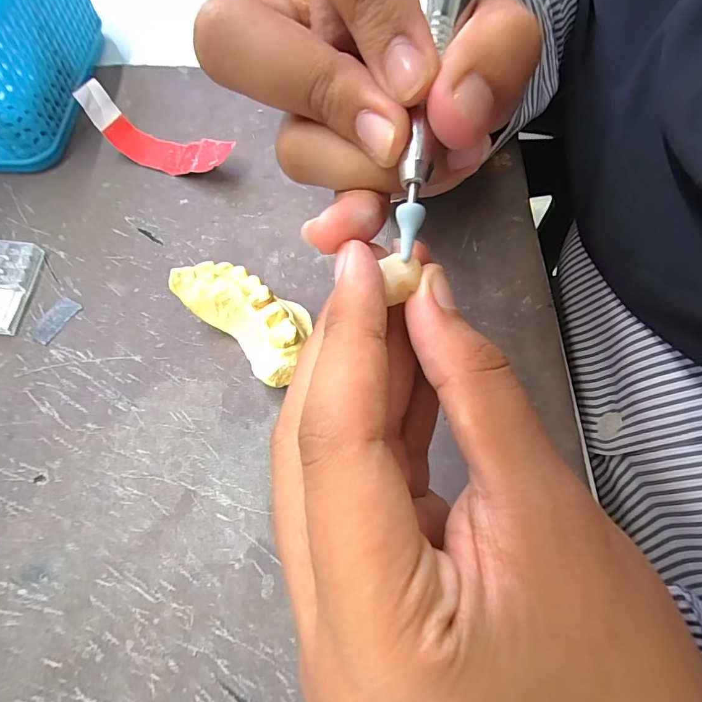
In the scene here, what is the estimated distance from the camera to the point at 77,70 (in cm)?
23.7

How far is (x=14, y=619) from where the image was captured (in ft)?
0.491

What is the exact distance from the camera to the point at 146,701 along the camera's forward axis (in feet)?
0.469

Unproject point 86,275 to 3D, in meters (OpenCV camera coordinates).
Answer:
(-0.127, -0.036, 0.203)

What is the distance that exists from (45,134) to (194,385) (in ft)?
0.511

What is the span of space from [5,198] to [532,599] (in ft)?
0.924

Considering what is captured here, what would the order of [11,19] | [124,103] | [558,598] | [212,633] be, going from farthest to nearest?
[124,103]
[11,19]
[212,633]
[558,598]

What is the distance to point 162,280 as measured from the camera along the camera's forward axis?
8.03 inches

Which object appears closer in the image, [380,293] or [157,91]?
[380,293]

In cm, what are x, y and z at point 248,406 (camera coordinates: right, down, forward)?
(-4.4, 2.4, 18.3)

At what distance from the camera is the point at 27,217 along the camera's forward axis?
21.4cm

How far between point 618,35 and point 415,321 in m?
0.205

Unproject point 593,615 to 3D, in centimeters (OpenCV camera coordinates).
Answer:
(4.2, 4.6, 7.3)

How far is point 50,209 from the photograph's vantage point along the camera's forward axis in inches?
8.52

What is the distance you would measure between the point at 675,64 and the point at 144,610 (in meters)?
0.272

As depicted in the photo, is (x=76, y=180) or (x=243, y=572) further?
(x=76, y=180)

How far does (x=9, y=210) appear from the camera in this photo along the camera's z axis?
215mm

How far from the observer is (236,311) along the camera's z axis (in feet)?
0.607

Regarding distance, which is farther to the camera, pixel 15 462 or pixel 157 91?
pixel 157 91

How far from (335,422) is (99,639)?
14.6 centimetres

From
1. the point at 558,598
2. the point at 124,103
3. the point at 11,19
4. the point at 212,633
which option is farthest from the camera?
the point at 124,103

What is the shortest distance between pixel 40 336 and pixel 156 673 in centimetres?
14.5

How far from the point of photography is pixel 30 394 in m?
0.180
